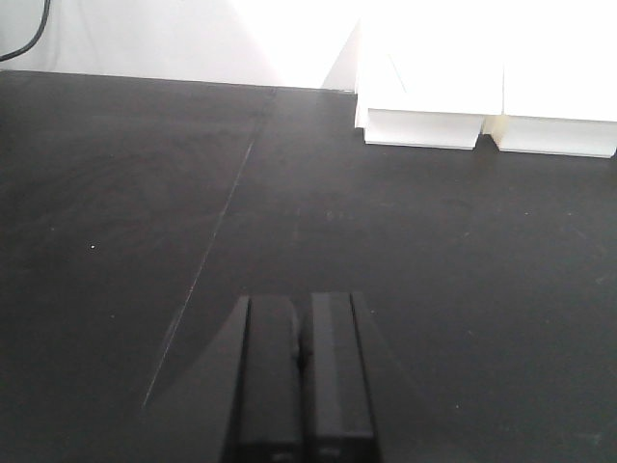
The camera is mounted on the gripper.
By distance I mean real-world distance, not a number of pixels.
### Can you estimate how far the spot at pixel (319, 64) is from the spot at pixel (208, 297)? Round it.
50 centimetres

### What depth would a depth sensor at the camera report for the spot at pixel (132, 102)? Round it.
67 centimetres

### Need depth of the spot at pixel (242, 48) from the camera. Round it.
74 centimetres

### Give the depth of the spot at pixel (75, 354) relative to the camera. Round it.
30 centimetres

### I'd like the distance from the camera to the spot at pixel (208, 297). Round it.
34 centimetres

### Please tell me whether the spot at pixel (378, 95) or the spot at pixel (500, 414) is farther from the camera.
The spot at pixel (378, 95)

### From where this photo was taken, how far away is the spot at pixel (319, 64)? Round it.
74 centimetres

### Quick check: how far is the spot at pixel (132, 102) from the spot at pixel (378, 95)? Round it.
35 centimetres

